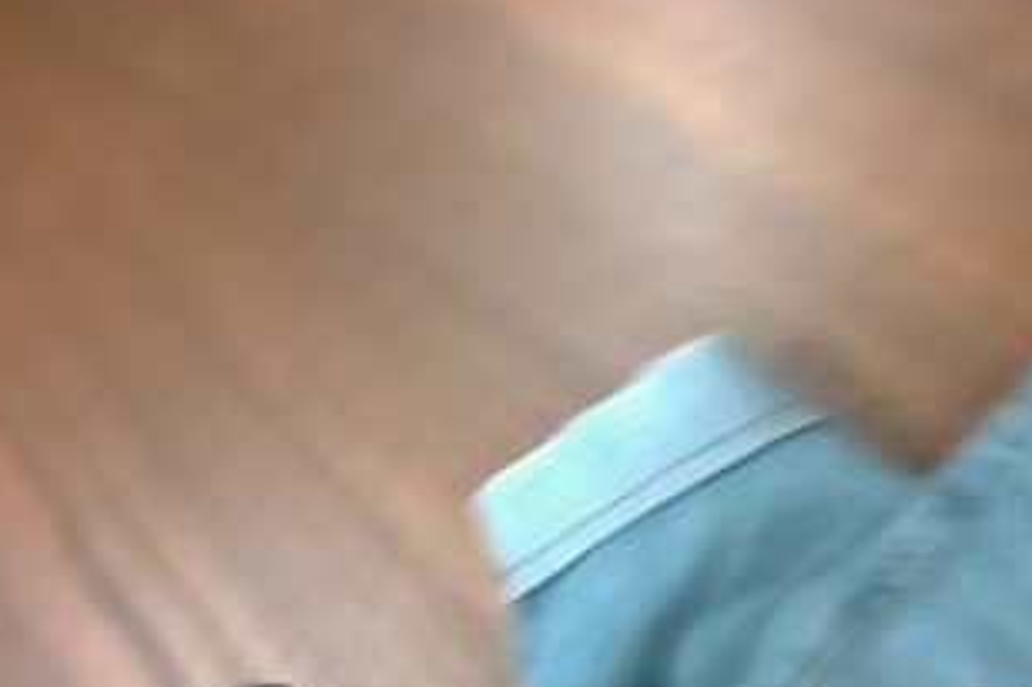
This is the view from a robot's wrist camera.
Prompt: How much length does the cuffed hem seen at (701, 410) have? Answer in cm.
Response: 8.9 cm.

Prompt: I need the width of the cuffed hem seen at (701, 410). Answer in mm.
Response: 32 mm.

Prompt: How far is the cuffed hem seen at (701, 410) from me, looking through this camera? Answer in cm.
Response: 28.5 cm.

